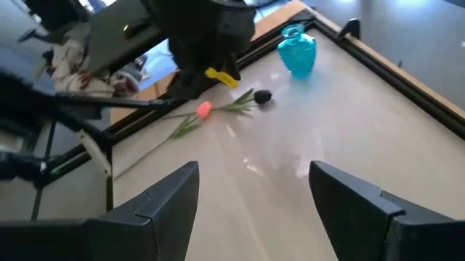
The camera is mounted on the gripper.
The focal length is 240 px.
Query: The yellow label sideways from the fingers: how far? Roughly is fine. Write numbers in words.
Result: Left: four centimetres.
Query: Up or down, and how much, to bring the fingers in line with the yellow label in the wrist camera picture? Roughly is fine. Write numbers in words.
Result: Up: one centimetre.
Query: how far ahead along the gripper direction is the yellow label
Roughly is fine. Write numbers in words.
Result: Twenty-five centimetres.
